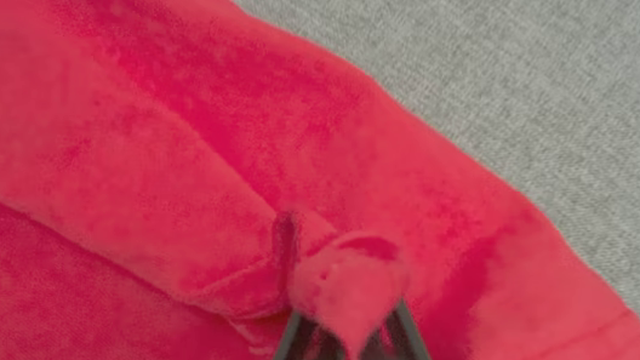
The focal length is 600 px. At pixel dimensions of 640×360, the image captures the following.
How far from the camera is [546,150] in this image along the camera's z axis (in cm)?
16.1

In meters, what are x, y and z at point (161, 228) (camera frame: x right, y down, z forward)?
(-0.032, 0.010, 0.122)

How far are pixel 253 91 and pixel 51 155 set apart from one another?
0.045m

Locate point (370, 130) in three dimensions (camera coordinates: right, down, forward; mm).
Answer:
(11, -11, 135)

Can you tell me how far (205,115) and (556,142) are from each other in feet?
0.307

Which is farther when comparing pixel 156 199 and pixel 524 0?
pixel 524 0

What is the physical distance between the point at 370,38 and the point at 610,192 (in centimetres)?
7.6

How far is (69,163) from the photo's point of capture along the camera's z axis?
0.413 feet

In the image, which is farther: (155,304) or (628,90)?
(628,90)

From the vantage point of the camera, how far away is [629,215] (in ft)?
0.521

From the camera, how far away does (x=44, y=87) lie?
0.130 metres

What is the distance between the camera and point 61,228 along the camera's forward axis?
0.408ft

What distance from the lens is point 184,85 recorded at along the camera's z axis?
0.137 m

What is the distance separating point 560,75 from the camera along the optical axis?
0.171 m

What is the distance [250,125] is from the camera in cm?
13.6

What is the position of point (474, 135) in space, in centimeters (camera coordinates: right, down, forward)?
(4.1, -1.2, 15.9)

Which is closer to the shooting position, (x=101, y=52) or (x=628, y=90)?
(x=101, y=52)

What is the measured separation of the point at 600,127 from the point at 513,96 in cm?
2.6

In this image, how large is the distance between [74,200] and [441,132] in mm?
91

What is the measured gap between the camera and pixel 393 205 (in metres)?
0.129

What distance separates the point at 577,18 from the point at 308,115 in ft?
0.310
